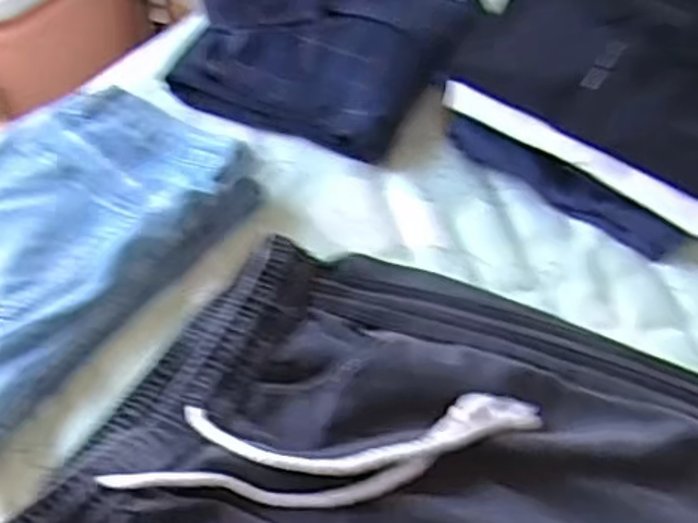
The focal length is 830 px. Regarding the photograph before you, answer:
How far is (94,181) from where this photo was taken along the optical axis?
730mm

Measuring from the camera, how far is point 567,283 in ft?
2.470

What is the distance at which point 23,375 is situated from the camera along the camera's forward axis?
60.9 cm

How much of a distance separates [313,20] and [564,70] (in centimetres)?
26.5

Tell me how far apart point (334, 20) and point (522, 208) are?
0.274 m

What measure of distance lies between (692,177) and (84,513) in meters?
0.548

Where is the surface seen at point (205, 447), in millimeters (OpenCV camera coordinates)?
(-102, 131, 586)

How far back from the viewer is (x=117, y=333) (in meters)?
0.673

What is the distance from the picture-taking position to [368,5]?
877 mm

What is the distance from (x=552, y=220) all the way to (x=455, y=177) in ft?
0.333

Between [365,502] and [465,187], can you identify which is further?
[465,187]

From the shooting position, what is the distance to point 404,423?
24.76 inches

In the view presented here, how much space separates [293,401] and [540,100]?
361 mm

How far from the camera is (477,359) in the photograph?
643 mm

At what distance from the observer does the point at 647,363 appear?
0.662 metres

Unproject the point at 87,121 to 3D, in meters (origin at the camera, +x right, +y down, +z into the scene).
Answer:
(-0.248, -0.132, 0.772)

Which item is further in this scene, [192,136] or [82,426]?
[192,136]

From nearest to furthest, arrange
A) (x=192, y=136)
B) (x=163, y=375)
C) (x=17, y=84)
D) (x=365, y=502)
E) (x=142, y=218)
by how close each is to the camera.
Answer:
(x=365, y=502) → (x=163, y=375) → (x=142, y=218) → (x=192, y=136) → (x=17, y=84)

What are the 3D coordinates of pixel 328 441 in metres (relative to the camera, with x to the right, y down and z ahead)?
(-0.016, 0.131, 0.612)

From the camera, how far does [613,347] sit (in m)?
0.672

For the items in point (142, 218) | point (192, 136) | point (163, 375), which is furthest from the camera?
point (192, 136)

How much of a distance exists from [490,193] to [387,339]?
0.786ft
